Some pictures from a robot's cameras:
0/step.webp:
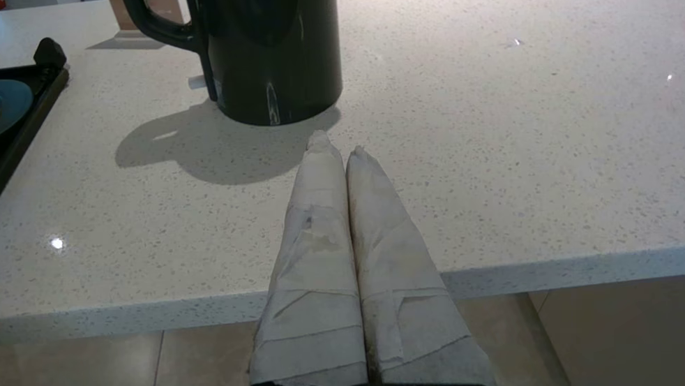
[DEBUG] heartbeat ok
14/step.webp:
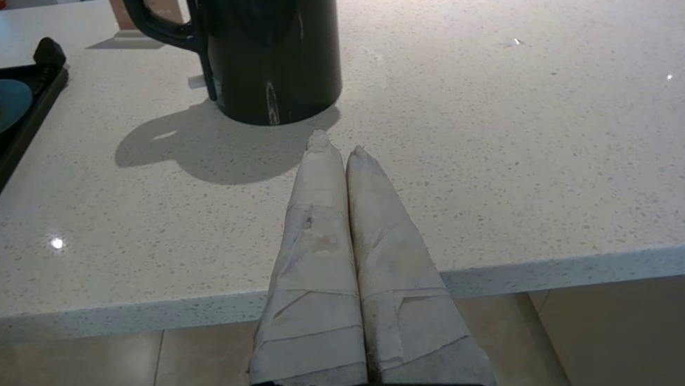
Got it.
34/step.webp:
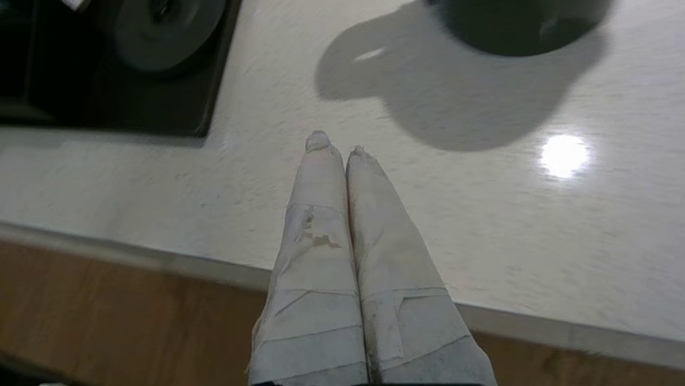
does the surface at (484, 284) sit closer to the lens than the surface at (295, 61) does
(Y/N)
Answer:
Y.
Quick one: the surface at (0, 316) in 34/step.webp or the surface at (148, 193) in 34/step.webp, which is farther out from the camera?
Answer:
The surface at (0, 316) in 34/step.webp.
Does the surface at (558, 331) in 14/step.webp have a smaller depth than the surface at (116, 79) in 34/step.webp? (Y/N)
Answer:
N.
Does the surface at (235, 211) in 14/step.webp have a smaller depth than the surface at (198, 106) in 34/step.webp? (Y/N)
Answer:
Y.
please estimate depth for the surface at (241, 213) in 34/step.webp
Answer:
0.388 m.
